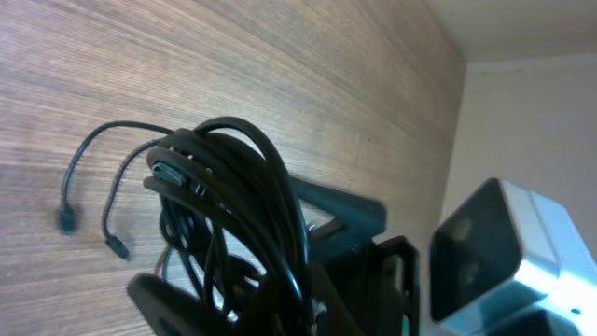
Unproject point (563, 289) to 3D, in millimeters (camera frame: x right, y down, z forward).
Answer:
(67, 30, 75)

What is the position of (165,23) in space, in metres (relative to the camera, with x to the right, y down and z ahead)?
(-0.108, -0.117, 0.243)

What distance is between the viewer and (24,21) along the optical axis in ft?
0.604

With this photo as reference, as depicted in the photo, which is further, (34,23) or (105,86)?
(105,86)

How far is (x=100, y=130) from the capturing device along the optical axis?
220 mm

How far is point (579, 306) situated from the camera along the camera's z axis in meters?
0.074

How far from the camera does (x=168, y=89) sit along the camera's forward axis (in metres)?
0.252

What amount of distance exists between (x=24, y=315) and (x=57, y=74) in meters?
0.164

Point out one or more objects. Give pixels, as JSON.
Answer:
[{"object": "looped cords", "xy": [233, 187]}]

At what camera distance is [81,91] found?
0.686 ft

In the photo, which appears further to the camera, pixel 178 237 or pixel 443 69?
pixel 443 69

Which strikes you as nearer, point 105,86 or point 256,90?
point 105,86

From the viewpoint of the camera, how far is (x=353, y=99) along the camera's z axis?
0.444 m

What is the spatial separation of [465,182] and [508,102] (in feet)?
0.723

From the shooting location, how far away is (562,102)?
66.7 centimetres

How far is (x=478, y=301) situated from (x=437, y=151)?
0.701m

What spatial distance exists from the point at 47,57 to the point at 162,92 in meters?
0.075

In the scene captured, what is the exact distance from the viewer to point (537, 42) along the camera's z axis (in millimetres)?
643
